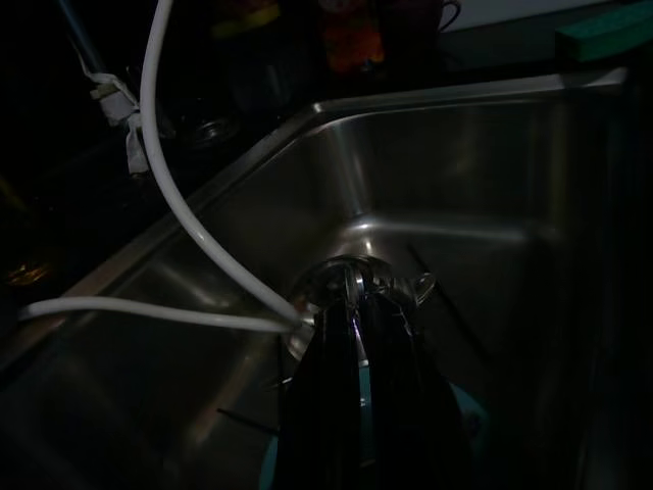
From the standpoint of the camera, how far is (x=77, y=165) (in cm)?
43.3

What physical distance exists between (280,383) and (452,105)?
383mm

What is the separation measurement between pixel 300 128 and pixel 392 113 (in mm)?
126

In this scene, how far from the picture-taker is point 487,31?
0.624 meters

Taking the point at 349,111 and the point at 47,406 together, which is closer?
the point at 47,406

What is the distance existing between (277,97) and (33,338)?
0.419m

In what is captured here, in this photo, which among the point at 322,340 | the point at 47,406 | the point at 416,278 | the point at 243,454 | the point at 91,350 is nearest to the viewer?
the point at 322,340

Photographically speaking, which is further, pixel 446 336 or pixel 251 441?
pixel 446 336

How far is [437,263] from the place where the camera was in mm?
559

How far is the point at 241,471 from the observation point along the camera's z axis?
0.380 metres

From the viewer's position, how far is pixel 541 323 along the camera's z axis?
0.440m

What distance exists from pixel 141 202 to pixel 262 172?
5.65 inches

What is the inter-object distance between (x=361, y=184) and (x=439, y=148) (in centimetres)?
11.8

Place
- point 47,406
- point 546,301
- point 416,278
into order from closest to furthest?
point 47,406 → point 546,301 → point 416,278

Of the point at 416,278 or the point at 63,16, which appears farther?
the point at 416,278

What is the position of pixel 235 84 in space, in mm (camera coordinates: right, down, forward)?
(-132, -220, 573)

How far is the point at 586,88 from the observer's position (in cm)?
42.2

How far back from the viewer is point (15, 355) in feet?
0.981

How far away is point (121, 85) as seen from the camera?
1.324ft

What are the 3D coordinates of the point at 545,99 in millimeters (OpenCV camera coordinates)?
(232, -155, 444)

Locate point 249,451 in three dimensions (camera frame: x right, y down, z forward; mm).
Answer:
(-77, 200, 394)

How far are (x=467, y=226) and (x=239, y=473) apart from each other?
411 millimetres

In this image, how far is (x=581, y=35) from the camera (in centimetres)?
41.4
